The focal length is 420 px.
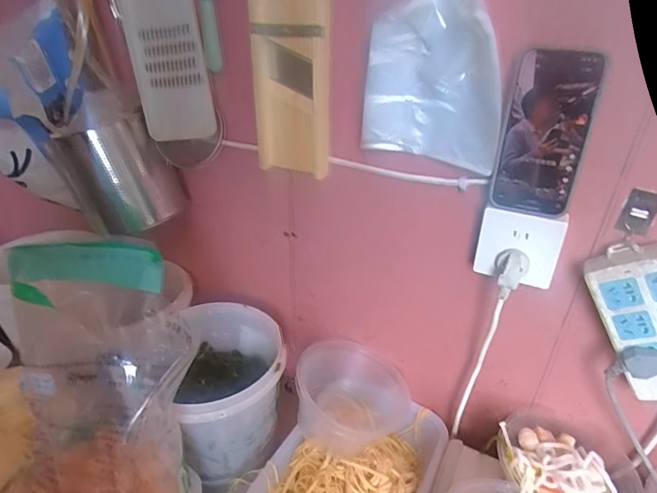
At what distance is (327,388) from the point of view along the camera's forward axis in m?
0.703

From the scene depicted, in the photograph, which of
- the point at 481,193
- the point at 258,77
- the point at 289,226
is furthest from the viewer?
the point at 289,226

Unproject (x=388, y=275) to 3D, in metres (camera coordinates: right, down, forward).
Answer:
(0.094, 0.046, 0.656)

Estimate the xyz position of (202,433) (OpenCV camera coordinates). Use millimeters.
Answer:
(-166, 247, 571)

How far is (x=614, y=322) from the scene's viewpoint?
452 millimetres

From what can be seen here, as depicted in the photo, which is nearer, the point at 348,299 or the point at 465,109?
the point at 465,109

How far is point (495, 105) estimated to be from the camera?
410 millimetres

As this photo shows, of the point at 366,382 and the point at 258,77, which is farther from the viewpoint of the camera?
the point at 366,382

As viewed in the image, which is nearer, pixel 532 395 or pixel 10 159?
pixel 532 395

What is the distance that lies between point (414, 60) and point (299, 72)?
16.4cm

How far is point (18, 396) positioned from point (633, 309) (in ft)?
2.776

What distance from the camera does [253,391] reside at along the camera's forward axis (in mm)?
581

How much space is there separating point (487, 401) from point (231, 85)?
630 millimetres

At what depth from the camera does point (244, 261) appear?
2.429ft

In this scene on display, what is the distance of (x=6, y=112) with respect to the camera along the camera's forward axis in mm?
581

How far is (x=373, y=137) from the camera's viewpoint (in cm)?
49.3

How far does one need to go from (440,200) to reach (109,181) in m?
0.491

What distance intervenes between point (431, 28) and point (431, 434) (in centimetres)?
56.7

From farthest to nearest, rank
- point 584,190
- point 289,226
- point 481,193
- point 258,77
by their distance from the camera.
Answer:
point 289,226
point 258,77
point 481,193
point 584,190

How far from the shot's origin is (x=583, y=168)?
0.418 m

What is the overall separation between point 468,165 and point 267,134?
267 millimetres

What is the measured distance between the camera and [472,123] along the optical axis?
44.3 centimetres

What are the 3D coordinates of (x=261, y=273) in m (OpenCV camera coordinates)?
(-0.115, 0.047, 0.738)
